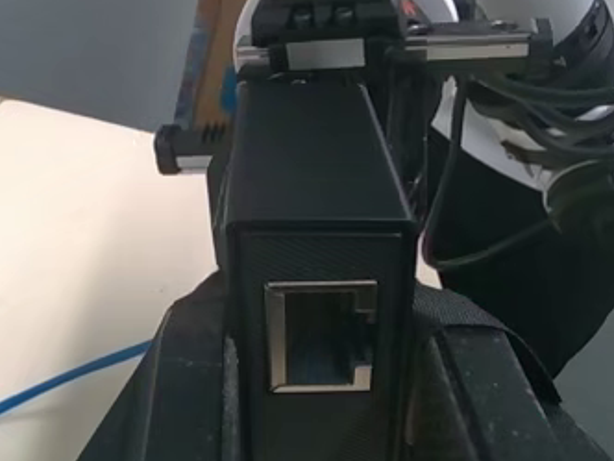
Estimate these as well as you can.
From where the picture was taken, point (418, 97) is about 17.9 cm away.
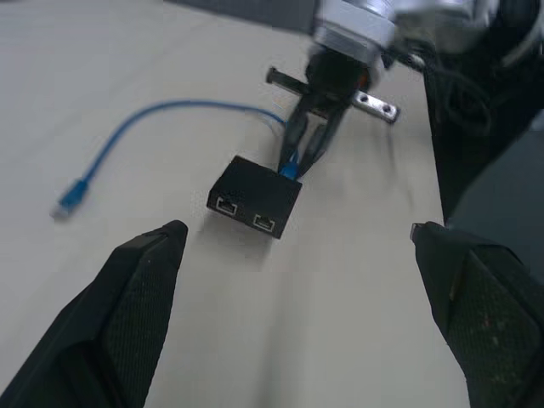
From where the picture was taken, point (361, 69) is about 25.2 cm away.
